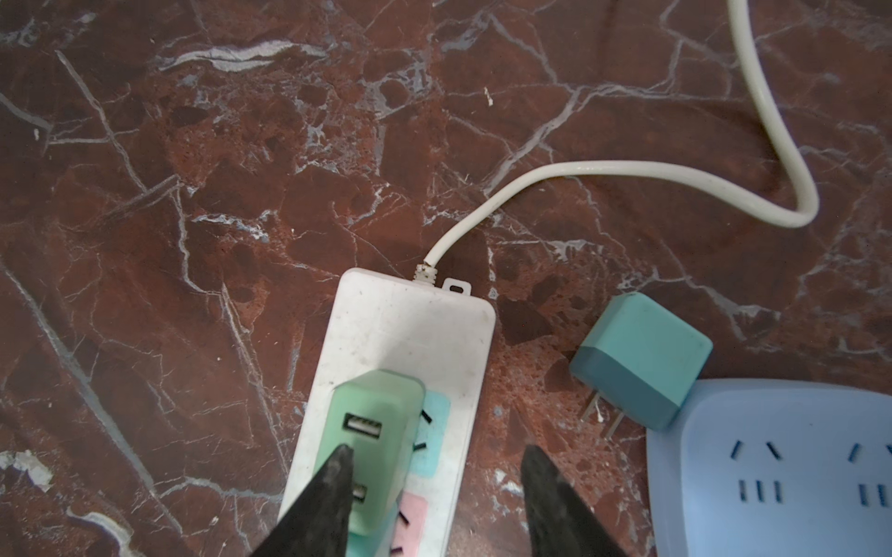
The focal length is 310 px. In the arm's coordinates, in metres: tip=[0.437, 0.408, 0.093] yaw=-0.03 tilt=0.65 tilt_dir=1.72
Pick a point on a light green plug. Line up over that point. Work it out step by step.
Light green plug: at (372, 434)
Spot straight below the gripper: (445, 418)
Gap right in the picture ≈ -0.019 m
Gap up in the picture ≈ 0.005 m, ignoring height (the point only appears below the landing spot because of the viewpoint)
Picture right, in the arm's axes = (cos(yaw), sin(yaw)) = (cos(-0.03), sin(-0.03)) = (1.000, -0.030)
Picture up, in the arm's axes = (-sin(yaw), cos(yaw)) = (0.030, 1.000)
Move = gap right · picture right + gap up · picture up = -0.019 · (1.000, -0.030) + 0.005 · (0.030, 1.000) = (-0.019, 0.006) m
Target = tip + move = (0.437, 0.408) + (-0.019, 0.006) = (0.418, 0.414) m
Distance to move = √((-0.019)² + 0.006²) = 0.01992 m
Lined up to begin with (within 0.02 m)? 0.01992 < 0.02, so yes
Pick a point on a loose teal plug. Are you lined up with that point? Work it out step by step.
Loose teal plug: at (641, 361)
Spot straight below the gripper: (445, 418)
Gap right in the picture ≈ 0.087 m
Gap up in the picture ≈ 0.024 m
Picture right, in the arm's axes = (cos(yaw), sin(yaw)) = (cos(-0.03), sin(-0.03)) = (1.000, -0.030)
Picture up, in the arm's axes = (-sin(yaw), cos(yaw)) = (0.030, 1.000)
Move = gap right · picture right + gap up · picture up = 0.087 · (1.000, -0.030) + 0.024 · (0.030, 1.000) = (0.088, 0.021) m
Target = tip + move = (0.437, 0.408) + (0.088, 0.021) = (0.525, 0.429) m
Distance to move = √(0.088² + 0.021²) = 0.090 m
Lined up (within 0.02 m)? 0.090 ≥ 0.02, so no
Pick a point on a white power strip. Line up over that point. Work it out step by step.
White power strip: at (410, 327)
Spot straight below the gripper: (445, 418)
Gap right in the picture ≈ -0.016 m
Gap up in the picture ≈ 0.038 m
Picture right, in the arm's axes = (cos(yaw), sin(yaw)) = (cos(-0.03), sin(-0.03)) = (1.000, -0.030)
Picture up, in the arm's axes = (-sin(yaw), cos(yaw)) = (0.030, 1.000)
Move = gap right · picture right + gap up · picture up = -0.016 · (1.000, -0.030) + 0.038 · (0.030, 1.000) = (-0.015, 0.038) m
Target = tip + move = (0.437, 0.408) + (-0.015, 0.038) = (0.422, 0.446) m
Distance to move = √((-0.015)² + 0.038²) = 0.041 m
Lined up to begin with (within 0.02 m)? 0.041 ≥ 0.02, so no
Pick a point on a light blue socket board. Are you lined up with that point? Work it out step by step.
Light blue socket board: at (772, 458)
Spot straight below the gripper: (445, 418)
Gap right in the picture ≈ 0.130 m
Gap up in the picture ≈ -0.012 m
Picture right, in the arm's axes = (cos(yaw), sin(yaw)) = (cos(-0.03), sin(-0.03)) = (1.000, -0.030)
Picture up, in the arm's axes = (-sin(yaw), cos(yaw)) = (0.030, 1.000)
Move = gap right · picture right + gap up · picture up = 0.130 · (1.000, -0.030) + (-0.012) · (0.030, 1.000) = (0.130, -0.016) m
Target = tip + move = (0.437, 0.408) + (0.130, -0.016) = (0.567, 0.392) m
Distance to move = √(0.130² + (-0.016)²) = 0.131 m
Lined up (within 0.02 m)? 0.131 ≥ 0.02, so no
